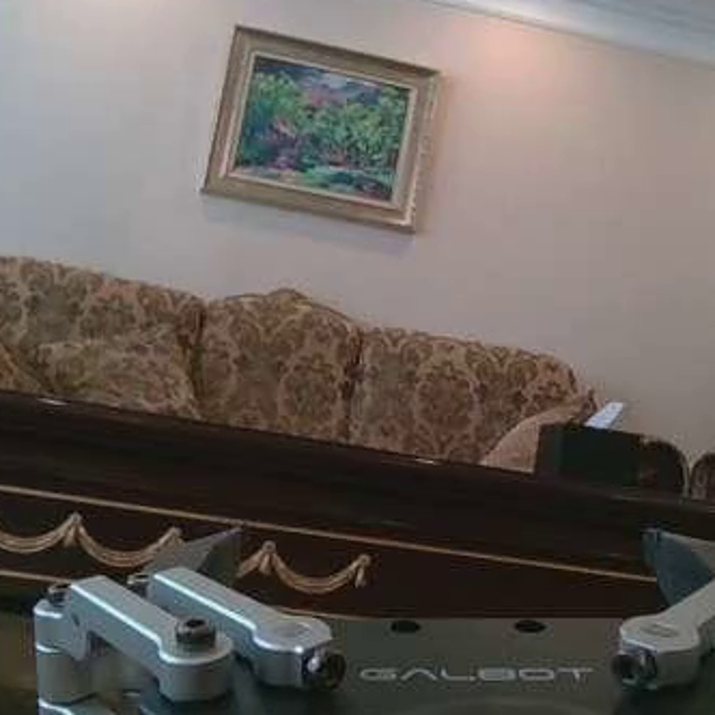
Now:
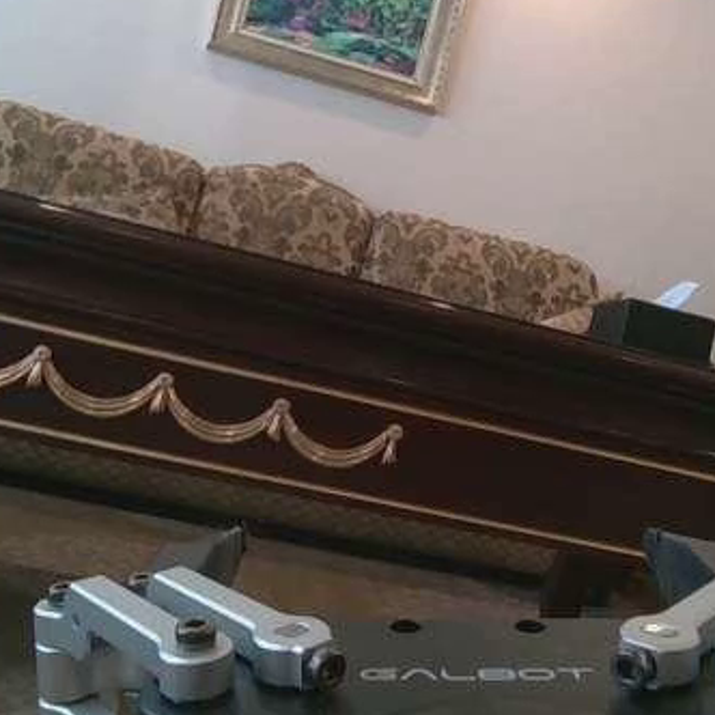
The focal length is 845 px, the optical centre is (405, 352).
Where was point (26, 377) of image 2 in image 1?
[63, 540]
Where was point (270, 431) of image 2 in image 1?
[261, 568]
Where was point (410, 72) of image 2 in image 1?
[386, 197]
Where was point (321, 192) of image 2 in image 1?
[313, 315]
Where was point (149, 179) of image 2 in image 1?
[154, 318]
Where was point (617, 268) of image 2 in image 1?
[591, 363]
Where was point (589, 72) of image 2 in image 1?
[552, 183]
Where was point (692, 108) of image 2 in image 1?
[651, 207]
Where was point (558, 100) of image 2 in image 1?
[526, 210]
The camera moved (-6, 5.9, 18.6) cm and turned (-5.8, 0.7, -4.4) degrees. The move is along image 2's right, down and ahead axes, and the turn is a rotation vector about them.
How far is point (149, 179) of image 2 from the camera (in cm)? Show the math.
Same point in image 1: (154, 318)
Lens distortion: small
With the camera's turn undone = (154, 318) rotated by (5.8, -0.7, 4.4) degrees = (147, 212)
Parallax in y = 212 − 179 = 33 px
Pixels from centre = 212 − 352 = -140 px
Depth = (focal length × move down − pixels from centre × move ahead) ÷ parallax = (845 × 5.9 − (-140) × 18.6) ÷ 33 = (4985.5 − (-2604)) ÷ 33 = 7589.5 ÷ 33 = 230.0 cm
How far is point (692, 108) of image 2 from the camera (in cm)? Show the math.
Same point in image 1: (651, 207)
Lens distortion: small
With the camera's turn undone = (651, 207) rotated by (5.8, -0.7, 4.4) degrees = (659, 137)
Parallax in x = 659 − 692 = -33 px
Pixels from centre = 659 − 405 = 254 px
Depth = (focal length × move right − pixels from centre × move ahead) ÷ parallax = (845 × (-6) − 254 × 18.6) ÷ (-33) = (-5070 − 4724.4) ÷ (-33) = -9794.4 ÷ (-33) = 296.8 cm
